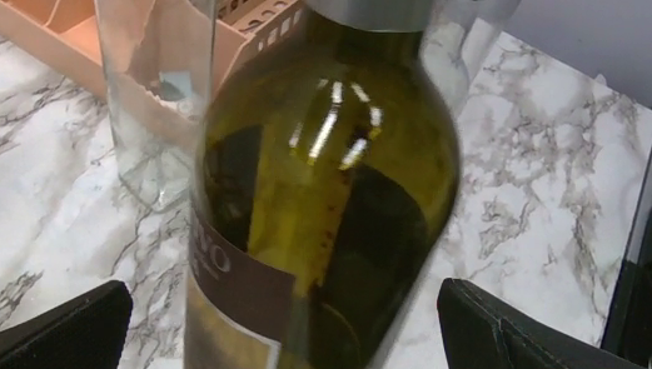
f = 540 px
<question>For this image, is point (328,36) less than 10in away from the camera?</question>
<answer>yes</answer>
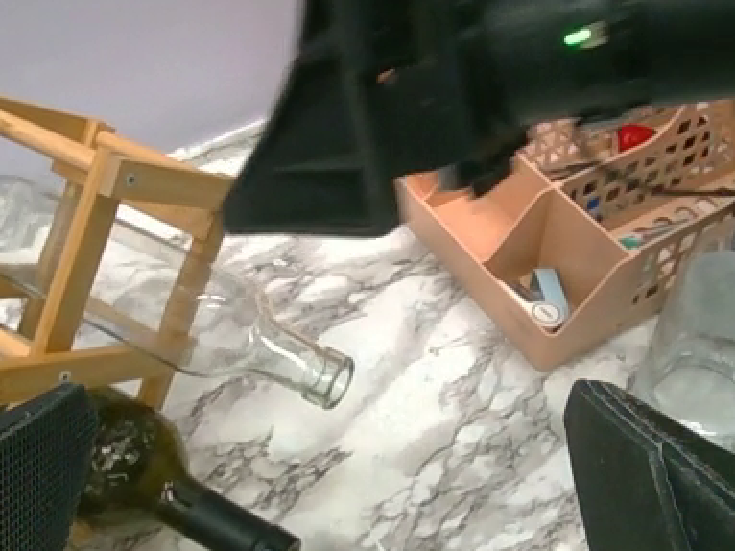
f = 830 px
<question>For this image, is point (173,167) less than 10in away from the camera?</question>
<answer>no</answer>
